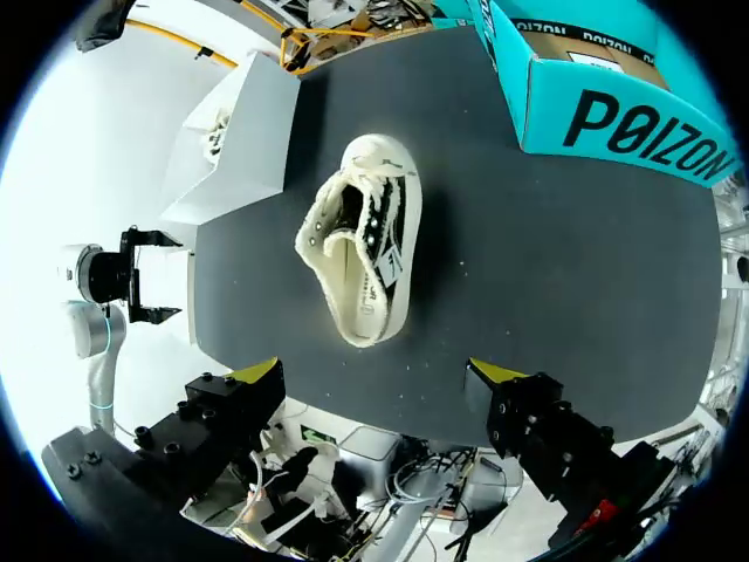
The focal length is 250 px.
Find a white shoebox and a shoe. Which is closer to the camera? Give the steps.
White shoebox: at (233, 142), depth ≈ 29.1 cm
Shoe: at (362, 241), depth ≈ 21.1 cm
Depths: 21.1 < 29.1
Closer: shoe
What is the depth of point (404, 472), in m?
0.826
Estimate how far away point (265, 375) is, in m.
0.086
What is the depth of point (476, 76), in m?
0.246
